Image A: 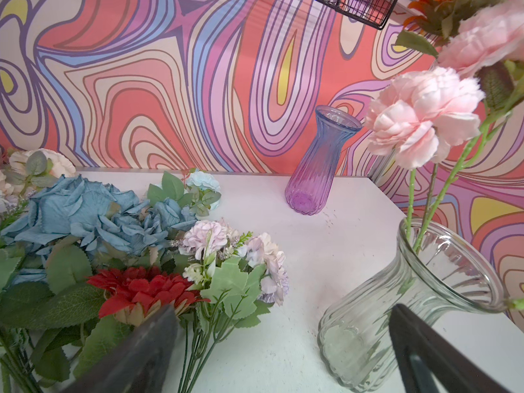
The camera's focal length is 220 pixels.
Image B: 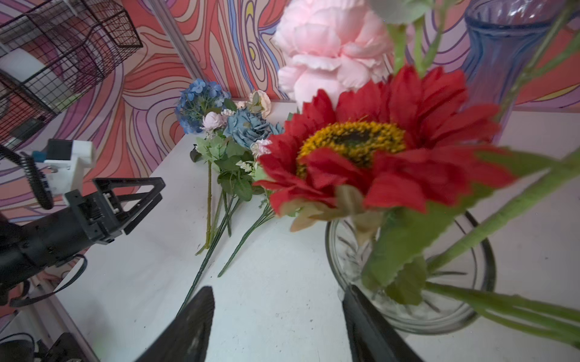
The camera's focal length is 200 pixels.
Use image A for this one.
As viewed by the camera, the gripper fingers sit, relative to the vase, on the left.
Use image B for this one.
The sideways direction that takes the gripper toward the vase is right.
